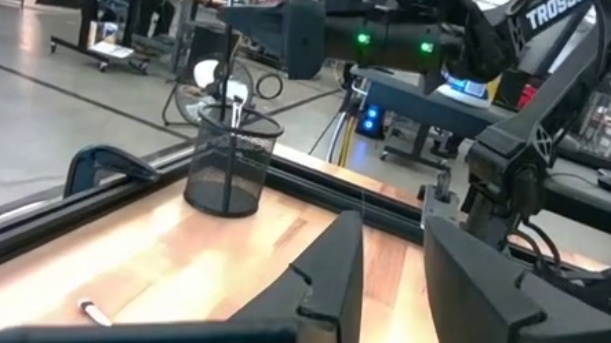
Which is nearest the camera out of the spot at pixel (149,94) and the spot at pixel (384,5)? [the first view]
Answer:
The spot at pixel (384,5).
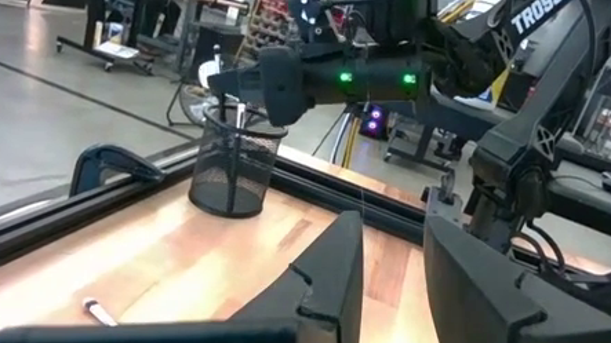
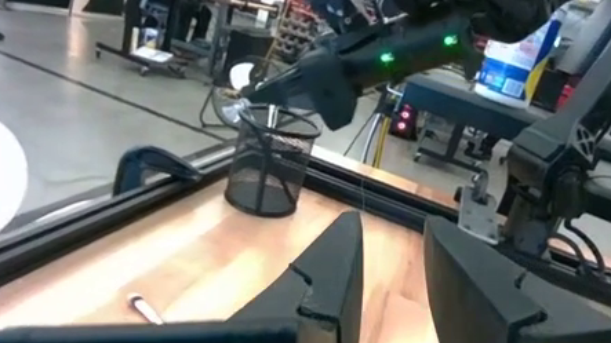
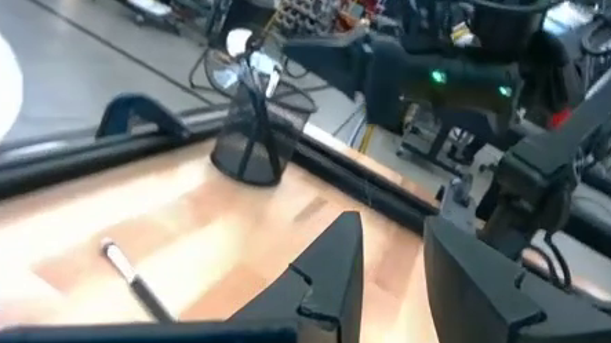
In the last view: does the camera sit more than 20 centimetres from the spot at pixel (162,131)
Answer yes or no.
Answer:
Yes.
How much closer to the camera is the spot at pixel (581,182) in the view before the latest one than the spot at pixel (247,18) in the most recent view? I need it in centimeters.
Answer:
323.4 centimetres.
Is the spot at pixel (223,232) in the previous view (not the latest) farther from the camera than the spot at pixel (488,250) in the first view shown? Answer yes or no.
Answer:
Yes.
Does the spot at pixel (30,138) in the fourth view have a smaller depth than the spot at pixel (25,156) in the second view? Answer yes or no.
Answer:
Yes.
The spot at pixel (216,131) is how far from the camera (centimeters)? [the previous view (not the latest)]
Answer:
319.2 centimetres.
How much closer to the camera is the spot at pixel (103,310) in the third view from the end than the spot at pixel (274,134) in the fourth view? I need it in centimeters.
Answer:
15.0 centimetres.
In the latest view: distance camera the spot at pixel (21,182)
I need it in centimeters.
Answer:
33.3 centimetres.
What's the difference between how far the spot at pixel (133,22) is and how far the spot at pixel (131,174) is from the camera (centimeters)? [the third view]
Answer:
355.8 centimetres.
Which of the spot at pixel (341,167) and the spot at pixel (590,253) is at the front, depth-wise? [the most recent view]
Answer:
The spot at pixel (341,167).
